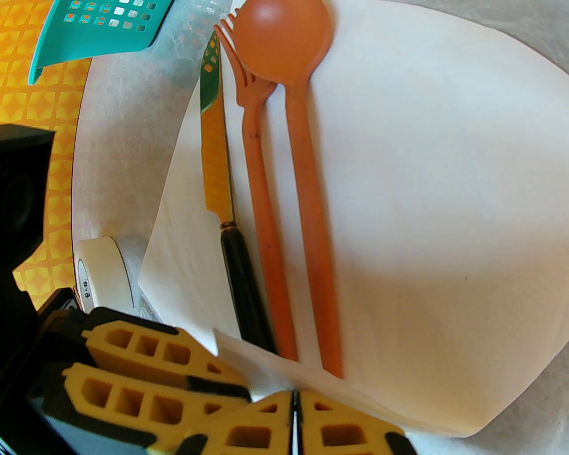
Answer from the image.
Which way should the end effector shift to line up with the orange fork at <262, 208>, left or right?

Left

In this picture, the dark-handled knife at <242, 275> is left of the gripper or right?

Left

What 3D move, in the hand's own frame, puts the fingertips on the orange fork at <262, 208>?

Left: 1.2 cm, up: 4.5 cm, forward: 4.9 cm

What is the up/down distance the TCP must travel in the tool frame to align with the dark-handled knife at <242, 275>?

Up: 1.7 cm

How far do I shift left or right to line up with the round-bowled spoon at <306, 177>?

Right: 0.4 cm

